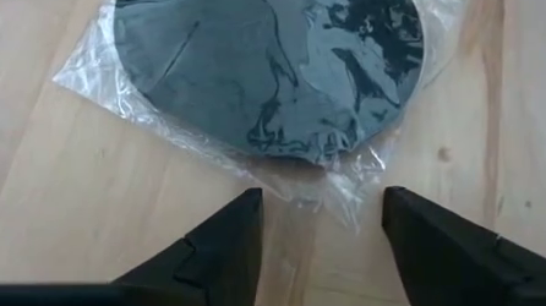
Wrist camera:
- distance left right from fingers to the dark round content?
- left 15 mm
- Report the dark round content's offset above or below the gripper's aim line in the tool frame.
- up 45 mm
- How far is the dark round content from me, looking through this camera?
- 109 mm
